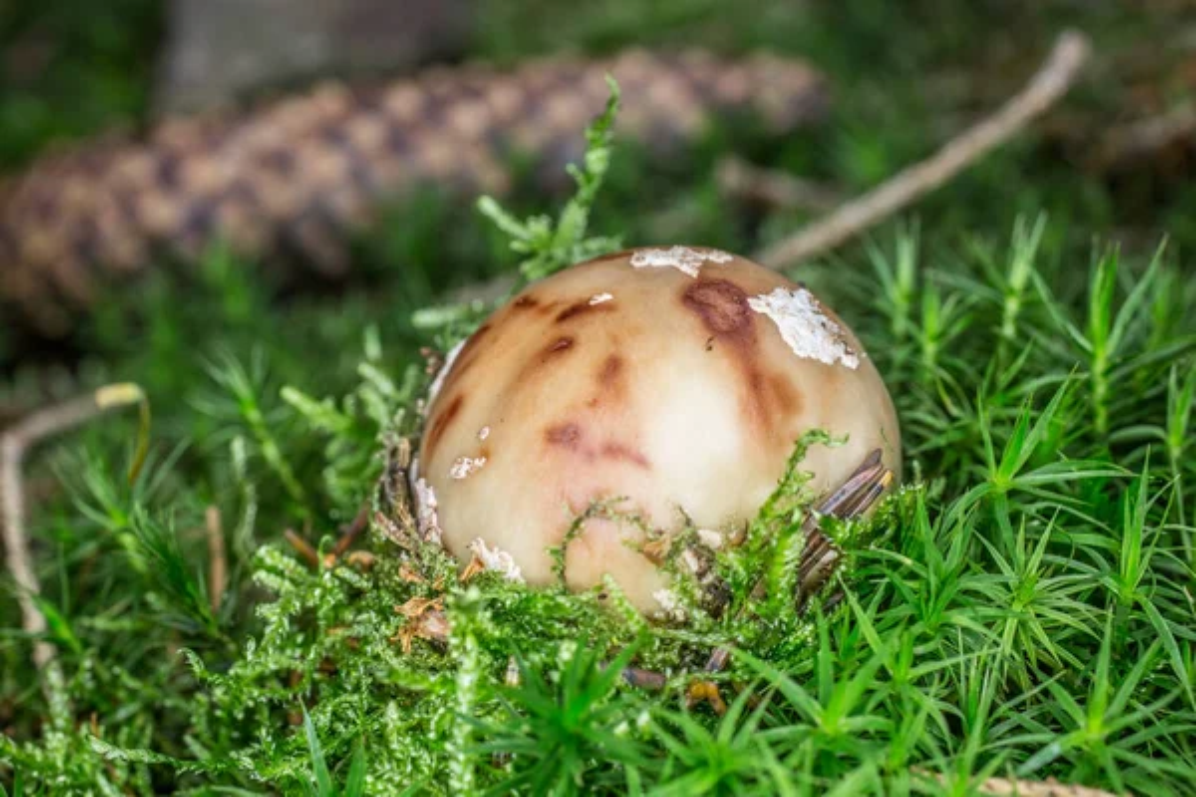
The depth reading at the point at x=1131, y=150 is 26 centimetres.
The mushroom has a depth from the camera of 16 centimetres.
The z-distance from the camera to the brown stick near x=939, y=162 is 24 centimetres.
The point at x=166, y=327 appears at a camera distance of 27 centimetres.
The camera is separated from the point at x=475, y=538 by 17 centimetres.
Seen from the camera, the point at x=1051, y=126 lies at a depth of 28 centimetres.
